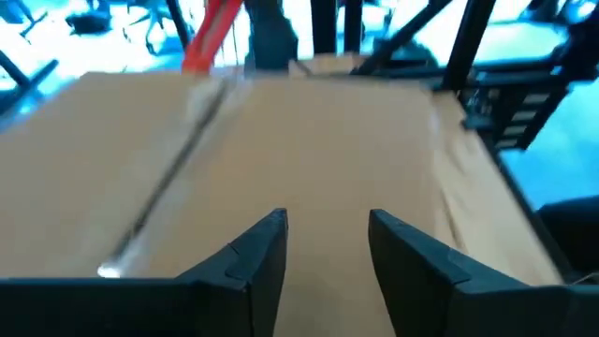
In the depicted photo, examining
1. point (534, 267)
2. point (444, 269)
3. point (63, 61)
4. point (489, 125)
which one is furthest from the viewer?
point (63, 61)

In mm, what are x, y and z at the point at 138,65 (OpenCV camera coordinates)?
(-1341, -866, 2454)

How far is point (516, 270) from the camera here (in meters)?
0.382

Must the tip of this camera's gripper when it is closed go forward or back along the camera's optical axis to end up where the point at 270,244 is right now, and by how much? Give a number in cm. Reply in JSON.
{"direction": "back", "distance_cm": 3.4}

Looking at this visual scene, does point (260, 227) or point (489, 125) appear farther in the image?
point (489, 125)

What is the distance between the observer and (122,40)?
2.772 metres

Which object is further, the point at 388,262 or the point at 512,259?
the point at 512,259

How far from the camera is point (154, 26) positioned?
2.779 meters

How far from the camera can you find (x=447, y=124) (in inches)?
22.49

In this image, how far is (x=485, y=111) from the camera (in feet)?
2.204

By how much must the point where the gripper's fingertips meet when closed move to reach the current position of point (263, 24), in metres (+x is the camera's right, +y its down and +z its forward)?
(-0.078, -0.275, 0.418)

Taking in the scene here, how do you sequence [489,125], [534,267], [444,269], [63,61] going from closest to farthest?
[444,269], [534,267], [489,125], [63,61]

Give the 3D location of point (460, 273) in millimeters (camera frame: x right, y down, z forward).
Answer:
(33, 21, 62)

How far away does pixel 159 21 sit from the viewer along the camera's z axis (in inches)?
109.73

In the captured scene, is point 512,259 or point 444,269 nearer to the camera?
point 444,269

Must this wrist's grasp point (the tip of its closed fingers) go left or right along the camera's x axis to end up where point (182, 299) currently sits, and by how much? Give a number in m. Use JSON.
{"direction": "left", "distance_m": 0.024}

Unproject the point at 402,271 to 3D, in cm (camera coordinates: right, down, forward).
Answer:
(2.6, 2.6, 7.8)

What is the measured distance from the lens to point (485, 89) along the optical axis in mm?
636

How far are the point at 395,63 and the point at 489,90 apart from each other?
0.680 feet

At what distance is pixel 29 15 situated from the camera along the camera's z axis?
9.574ft

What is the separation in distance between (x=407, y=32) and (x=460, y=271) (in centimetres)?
63.2

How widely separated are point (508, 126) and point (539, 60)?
0.492 feet

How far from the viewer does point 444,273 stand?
62 mm

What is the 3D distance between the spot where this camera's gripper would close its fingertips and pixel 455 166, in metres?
0.462

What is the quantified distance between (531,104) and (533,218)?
363 millimetres

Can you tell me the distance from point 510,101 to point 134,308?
2.620 ft

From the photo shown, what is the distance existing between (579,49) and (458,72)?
0.227 metres
